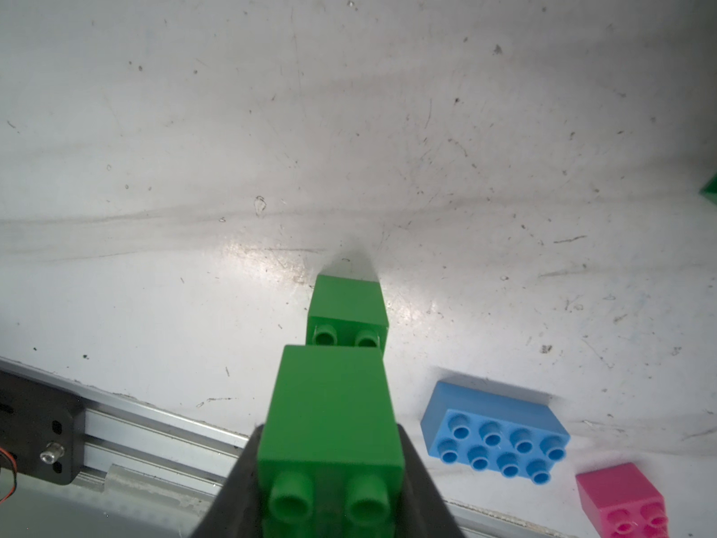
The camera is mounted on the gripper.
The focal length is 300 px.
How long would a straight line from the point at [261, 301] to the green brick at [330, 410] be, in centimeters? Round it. 9 centimeters
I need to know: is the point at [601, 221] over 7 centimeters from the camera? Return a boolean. true
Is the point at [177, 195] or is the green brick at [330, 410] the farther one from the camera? the point at [177, 195]
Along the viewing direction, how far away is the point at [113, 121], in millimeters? 123 millimeters
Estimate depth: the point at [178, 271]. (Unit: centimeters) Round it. 15 centimeters
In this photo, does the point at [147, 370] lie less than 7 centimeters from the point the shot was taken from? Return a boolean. false
